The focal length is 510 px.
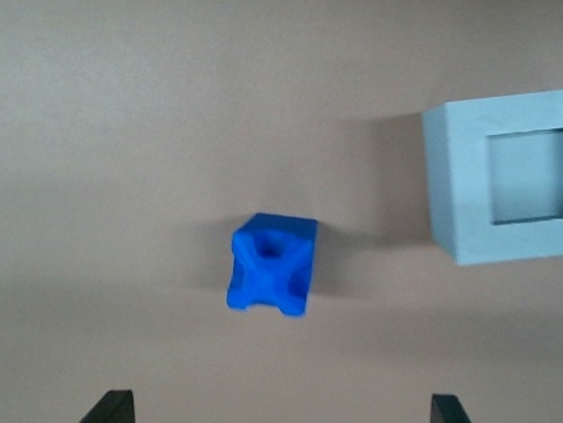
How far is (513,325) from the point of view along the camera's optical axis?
35.3cm

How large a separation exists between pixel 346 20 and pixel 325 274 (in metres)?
0.176

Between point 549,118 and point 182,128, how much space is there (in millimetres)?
234

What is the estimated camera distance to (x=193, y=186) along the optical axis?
364mm

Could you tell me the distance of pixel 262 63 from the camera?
13.68 inches

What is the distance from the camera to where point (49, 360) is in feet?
1.284

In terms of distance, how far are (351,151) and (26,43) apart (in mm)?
236

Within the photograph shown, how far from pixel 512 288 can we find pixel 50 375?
1.148ft

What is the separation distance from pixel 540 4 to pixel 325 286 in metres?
0.242

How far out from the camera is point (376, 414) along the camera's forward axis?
37.1 cm

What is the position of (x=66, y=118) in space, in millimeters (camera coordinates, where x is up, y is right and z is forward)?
(65, -150, 366)

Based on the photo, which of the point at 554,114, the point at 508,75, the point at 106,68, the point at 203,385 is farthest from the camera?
the point at 203,385

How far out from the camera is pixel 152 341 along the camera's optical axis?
38.1 cm

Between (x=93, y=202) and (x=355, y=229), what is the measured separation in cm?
18.8

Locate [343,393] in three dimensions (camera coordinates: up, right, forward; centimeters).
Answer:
(-13.6, 4.7, 37.2)

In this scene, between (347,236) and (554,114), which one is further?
(347,236)

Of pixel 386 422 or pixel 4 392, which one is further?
pixel 4 392

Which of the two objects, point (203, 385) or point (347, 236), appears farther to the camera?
point (203, 385)

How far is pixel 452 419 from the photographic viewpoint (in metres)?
0.120

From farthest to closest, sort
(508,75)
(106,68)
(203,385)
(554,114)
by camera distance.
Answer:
1. (203,385)
2. (106,68)
3. (508,75)
4. (554,114)

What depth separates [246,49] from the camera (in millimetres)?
347

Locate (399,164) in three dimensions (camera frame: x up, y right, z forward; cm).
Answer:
(3.3, 8.3, 34.7)

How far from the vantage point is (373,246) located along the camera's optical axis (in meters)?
0.356
